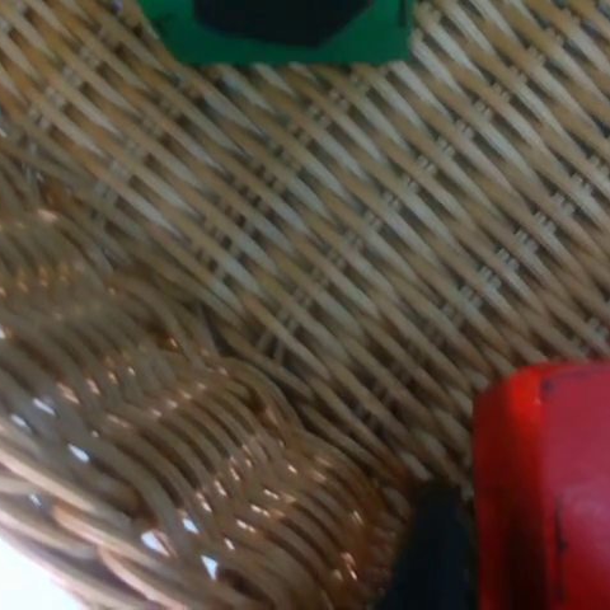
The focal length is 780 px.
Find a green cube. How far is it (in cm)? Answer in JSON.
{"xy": [278, 33], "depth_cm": 12.6}
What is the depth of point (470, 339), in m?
0.161
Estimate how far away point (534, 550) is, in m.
0.105
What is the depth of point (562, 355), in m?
0.159
